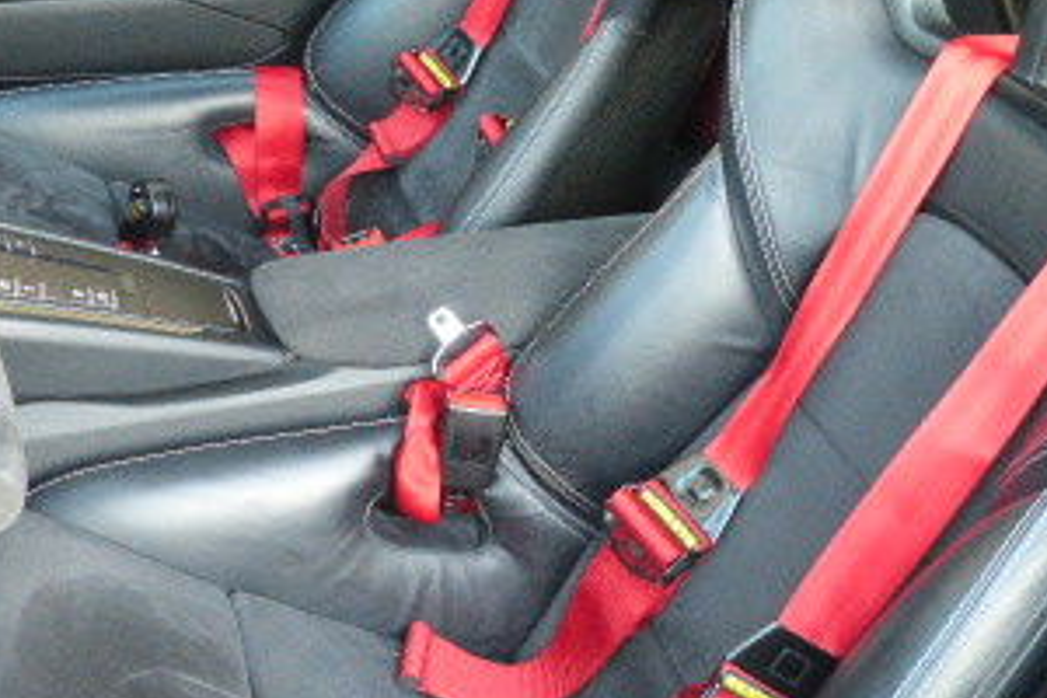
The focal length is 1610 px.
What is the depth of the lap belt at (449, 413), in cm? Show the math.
Endpoints: (468, 320), (427, 524)
Physical size ≈ 16.2 cm
Apparent size = √((468 - 427)² + (524 - 320)²) = 208 px
Distance from the camera = focal length · physical size / apparent size = 1610 · 16.2 / 208 = 125.4 cm
